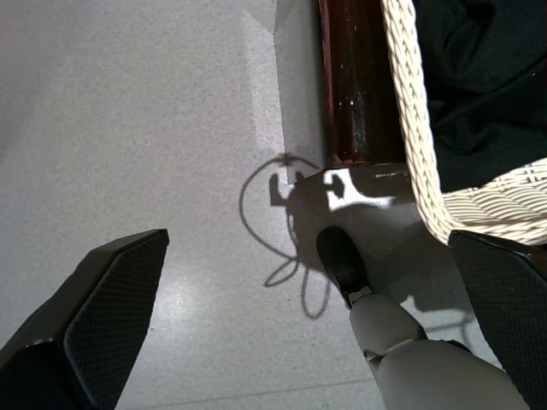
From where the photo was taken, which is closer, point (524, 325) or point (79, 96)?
point (524, 325)

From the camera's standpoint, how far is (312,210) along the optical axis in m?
0.596

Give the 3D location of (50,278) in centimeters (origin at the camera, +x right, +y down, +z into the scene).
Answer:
(-44.7, 13.8, 67.1)

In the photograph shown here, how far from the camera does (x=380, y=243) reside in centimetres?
58.5

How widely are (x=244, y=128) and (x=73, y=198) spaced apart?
1.205ft

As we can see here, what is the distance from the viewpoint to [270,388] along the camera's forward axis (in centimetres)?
61.6

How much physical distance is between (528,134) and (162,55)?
58.9 cm

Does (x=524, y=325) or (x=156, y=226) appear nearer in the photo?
(x=524, y=325)

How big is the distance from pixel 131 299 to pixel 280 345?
57.3cm

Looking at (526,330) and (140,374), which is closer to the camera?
(526,330)

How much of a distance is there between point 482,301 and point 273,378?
0.600 meters

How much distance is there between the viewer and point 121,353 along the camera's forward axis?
0.263 ft

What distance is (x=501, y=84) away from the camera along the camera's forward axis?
9.86 inches

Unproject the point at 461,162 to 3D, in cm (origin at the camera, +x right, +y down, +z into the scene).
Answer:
(14.7, -3.7, 25.9)

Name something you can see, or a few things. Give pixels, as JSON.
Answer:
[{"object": "dark brown stand", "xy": [349, 77]}]

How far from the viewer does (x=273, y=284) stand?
0.608 m

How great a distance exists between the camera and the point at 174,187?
24.64 inches

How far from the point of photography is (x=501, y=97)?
0.820ft
